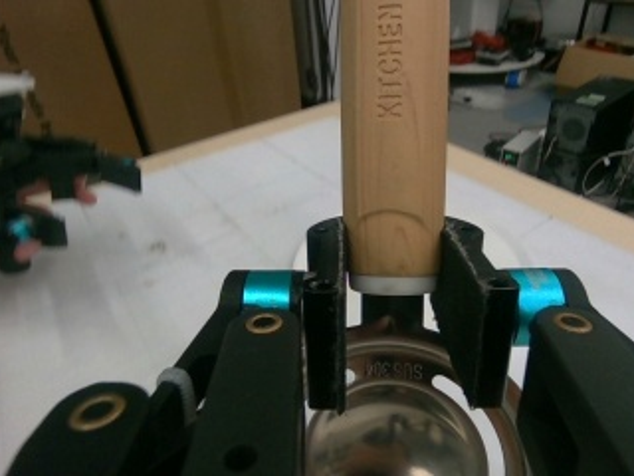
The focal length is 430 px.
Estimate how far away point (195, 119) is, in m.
1.895
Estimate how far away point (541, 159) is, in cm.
164.2
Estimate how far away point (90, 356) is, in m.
0.323
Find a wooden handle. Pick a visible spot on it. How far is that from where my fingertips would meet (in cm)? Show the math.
Where the fingertips would meet: pixel (380, 262), depth ~ 11.2 cm
Wooden handle: pixel (395, 30), depth ~ 9.0 cm
Ahead = object depth - fingertip depth = 9.0 - 11.2 = -2.2 cm
Right of the fingertips ~ 0.1 cm
Down from the fingertips ~ -5.0 cm
Distance = sqrt(ahead**2 + right**2 + down**2) = sqrt((-2.2)**2 + 0.1**2 + (-5.0)**2) = 5.5 cm
